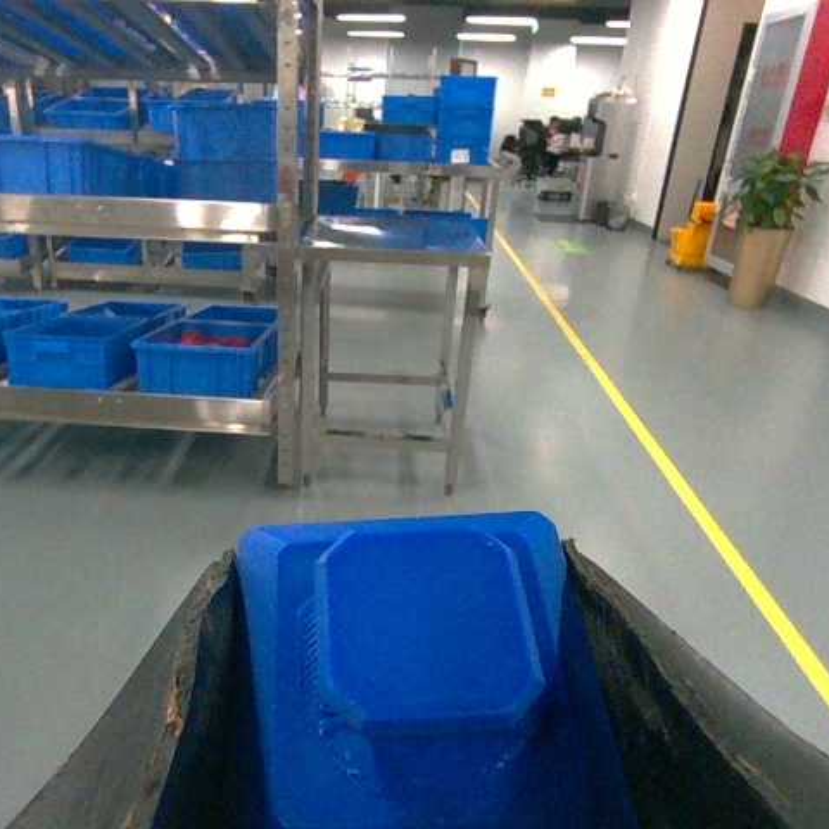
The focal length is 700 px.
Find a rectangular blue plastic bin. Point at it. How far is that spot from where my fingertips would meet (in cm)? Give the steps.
Where the fingertips would meet: pixel (394, 588), depth ≈ 10.0 cm
Rectangular blue plastic bin: pixel (171, 370), depth ≈ 198.9 cm
Forward = object depth − fingertip depth = 198.9 − 10.0 = 188.9 cm
Right of the fingertips ≈ -46.9 cm
Down from the fingertips ≈ -19.4 cm
Straight-line distance = √(forward² + right² + down²) = √(188.9² + (-46.9)² + (-19.4)²) = 195.6 cm
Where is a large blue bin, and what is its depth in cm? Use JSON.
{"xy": [391, 726], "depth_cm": 6.9}
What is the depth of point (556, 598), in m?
0.081
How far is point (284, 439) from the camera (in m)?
2.187
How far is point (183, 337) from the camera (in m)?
2.409
